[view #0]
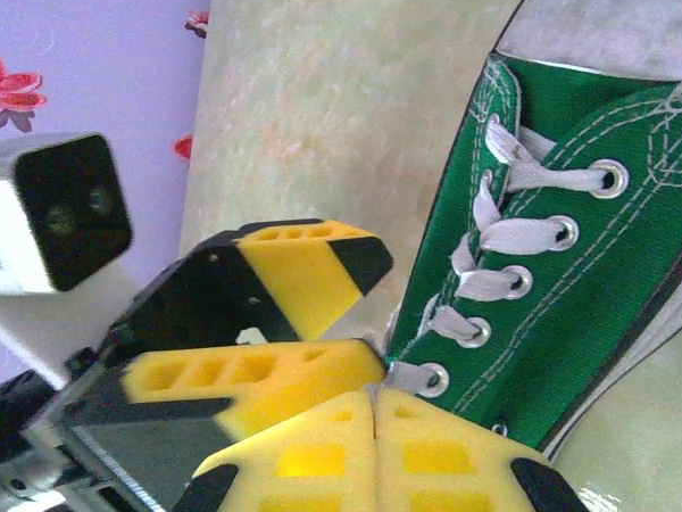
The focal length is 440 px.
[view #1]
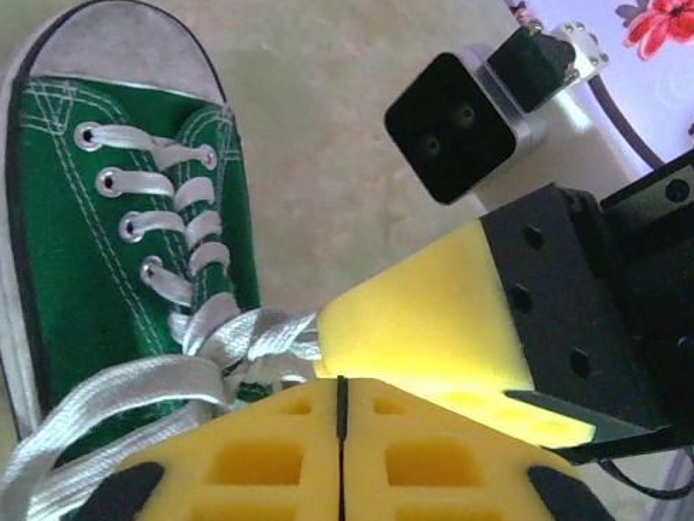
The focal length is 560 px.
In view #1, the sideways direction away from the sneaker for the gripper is right.
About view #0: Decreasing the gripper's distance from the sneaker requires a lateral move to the right.
